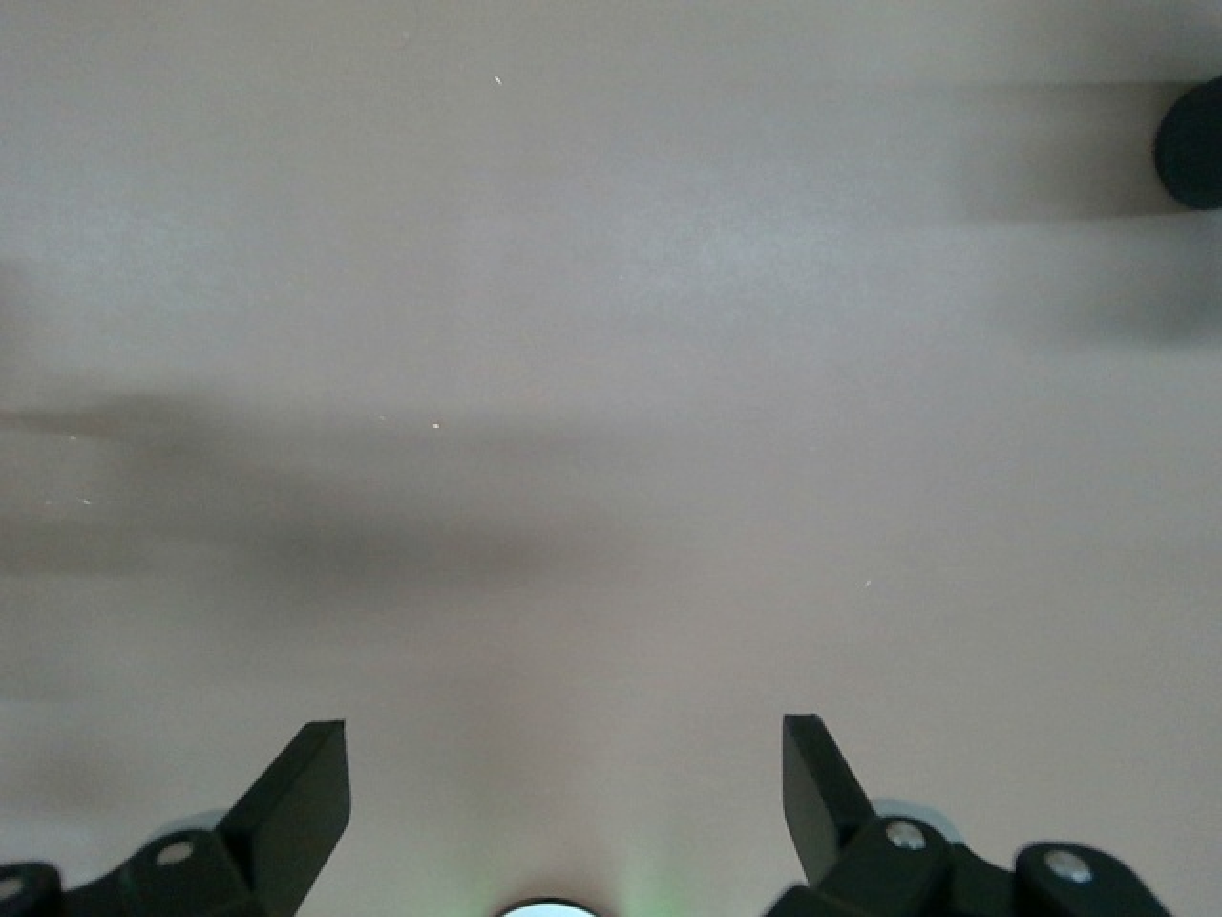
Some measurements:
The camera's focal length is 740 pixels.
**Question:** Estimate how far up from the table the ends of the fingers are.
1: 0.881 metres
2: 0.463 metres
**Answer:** 2

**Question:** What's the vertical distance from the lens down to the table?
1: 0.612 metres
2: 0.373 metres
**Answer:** 1

